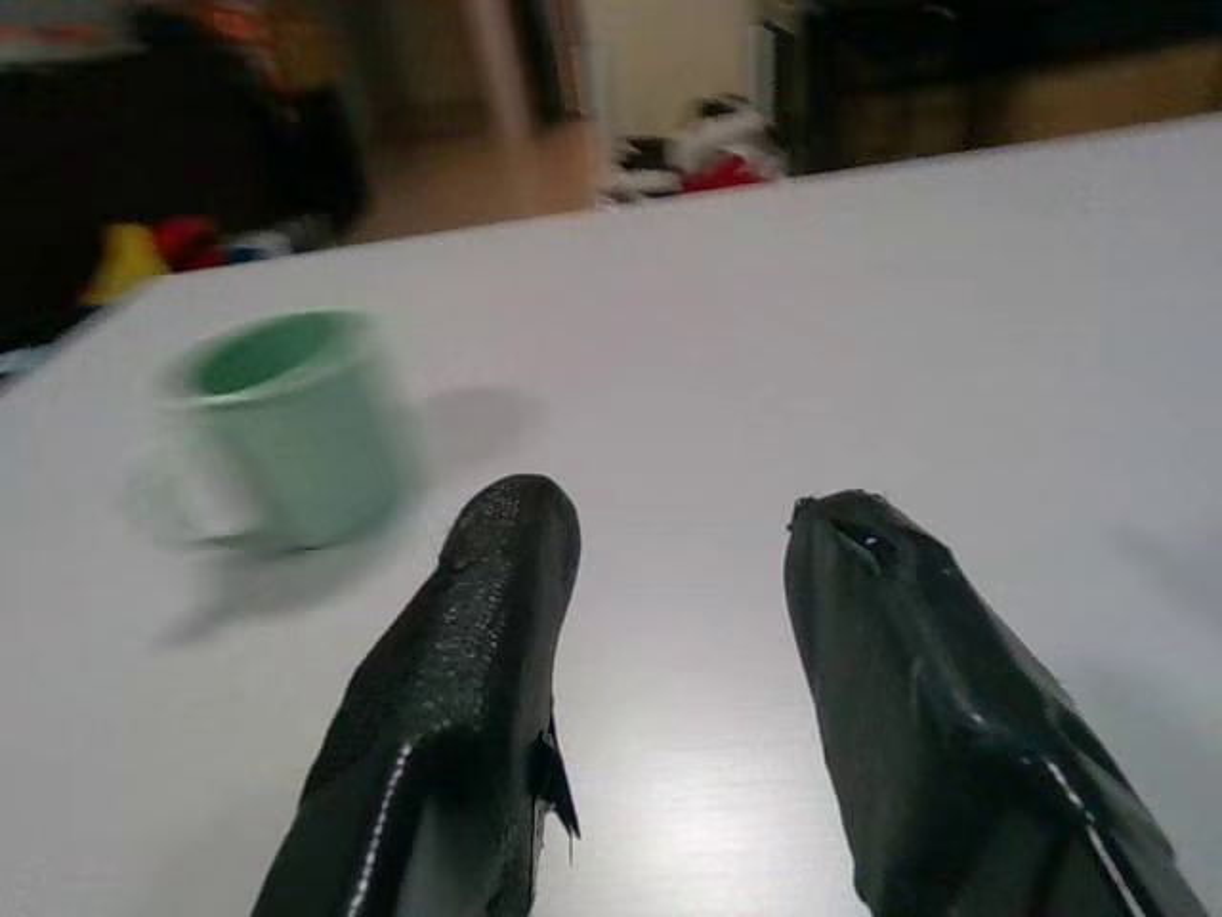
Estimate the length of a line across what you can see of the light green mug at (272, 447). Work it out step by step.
True size ≈ 9.9 cm
Endpoints: (248, 327), (292, 546)
Apparent size = √((292 - 248)² + (546 - 327)²) = 223 px
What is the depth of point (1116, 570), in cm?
26.2
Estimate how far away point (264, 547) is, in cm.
34.1
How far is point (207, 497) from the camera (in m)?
0.38
